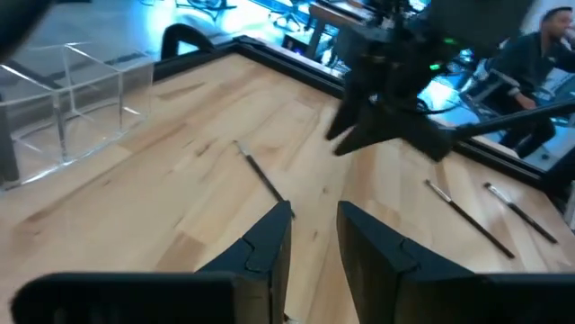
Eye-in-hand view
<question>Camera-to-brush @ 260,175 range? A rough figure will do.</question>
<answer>14 in or so.</answer>
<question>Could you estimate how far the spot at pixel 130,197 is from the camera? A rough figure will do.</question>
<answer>Maybe 11 in.</answer>
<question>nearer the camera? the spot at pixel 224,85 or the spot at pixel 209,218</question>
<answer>Should be the spot at pixel 209,218.</answer>
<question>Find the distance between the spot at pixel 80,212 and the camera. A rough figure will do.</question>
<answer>About 9 in.</answer>
